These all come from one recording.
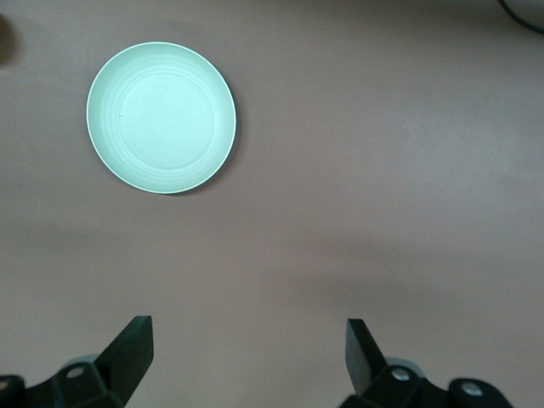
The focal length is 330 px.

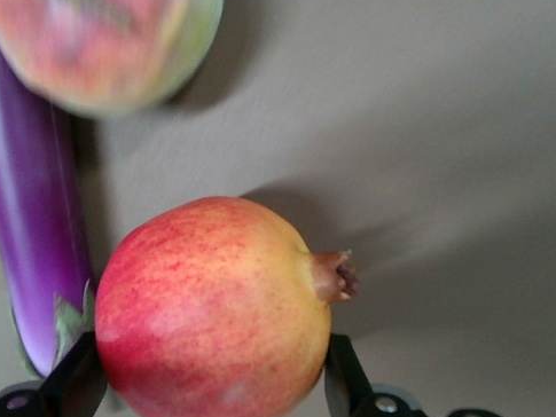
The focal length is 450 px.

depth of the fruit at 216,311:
123 millimeters
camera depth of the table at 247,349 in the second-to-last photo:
597 millimeters
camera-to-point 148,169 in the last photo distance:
208 millimeters
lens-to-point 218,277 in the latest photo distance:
125 millimeters
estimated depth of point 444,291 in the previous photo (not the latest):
594 millimeters
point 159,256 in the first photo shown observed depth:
563 millimeters
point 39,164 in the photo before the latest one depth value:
531 millimeters
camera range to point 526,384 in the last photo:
197 millimeters
